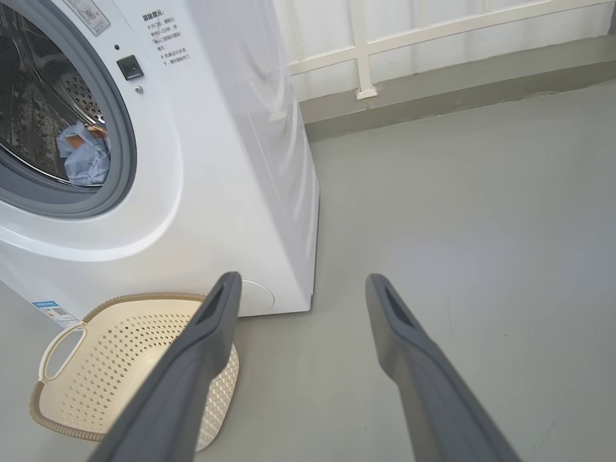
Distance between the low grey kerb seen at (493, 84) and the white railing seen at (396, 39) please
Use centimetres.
approximately 29.7 cm
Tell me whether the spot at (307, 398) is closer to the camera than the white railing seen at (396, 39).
yes
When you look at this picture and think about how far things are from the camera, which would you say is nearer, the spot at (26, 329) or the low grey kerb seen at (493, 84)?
the spot at (26, 329)
